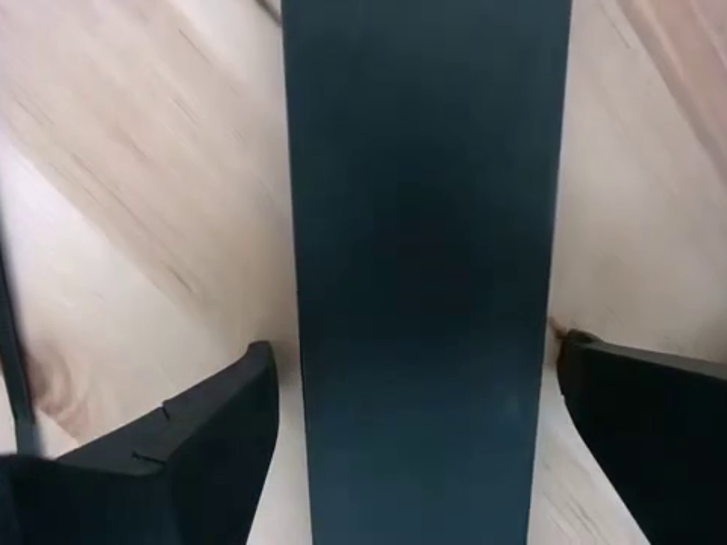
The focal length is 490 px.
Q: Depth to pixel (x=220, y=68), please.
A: 9.0 cm
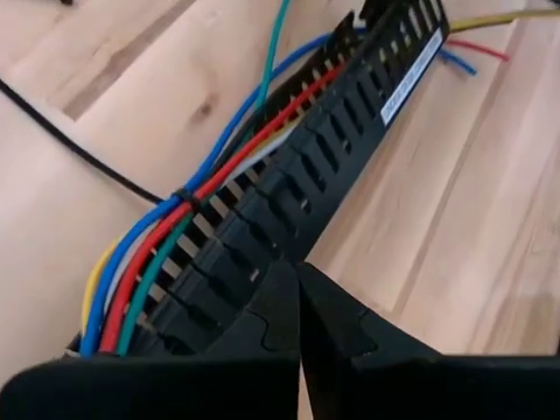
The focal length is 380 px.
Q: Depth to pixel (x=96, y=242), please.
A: 19.3 cm
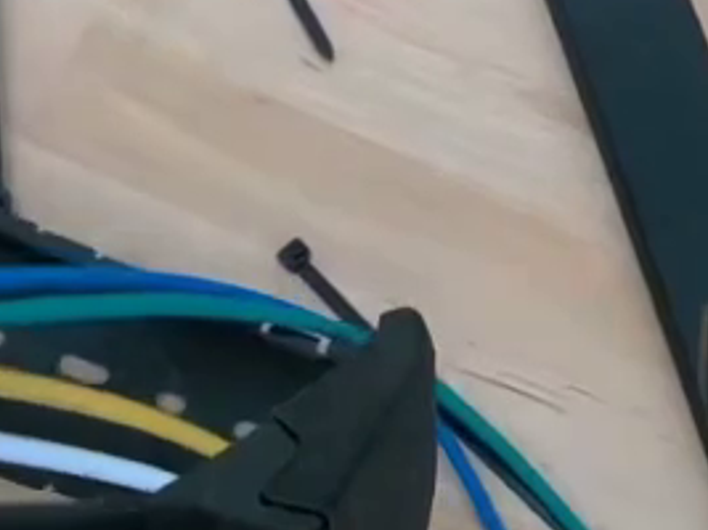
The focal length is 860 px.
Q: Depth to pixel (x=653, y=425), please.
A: 25.9 cm
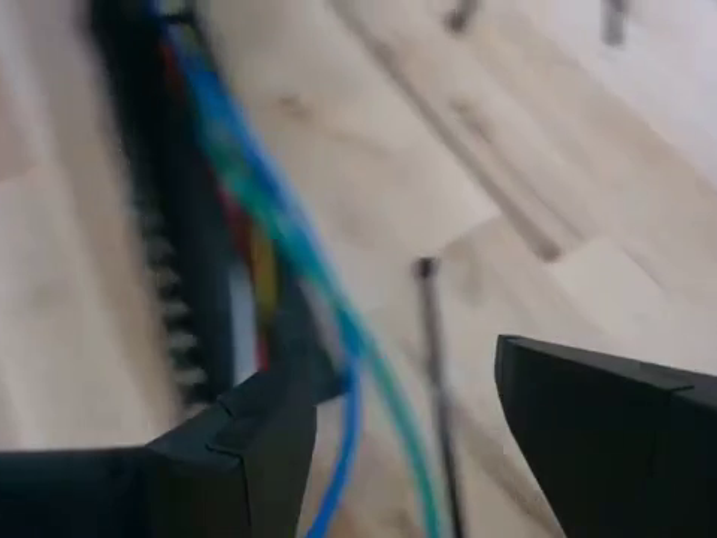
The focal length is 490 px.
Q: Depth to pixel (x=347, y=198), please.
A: 22.6 cm
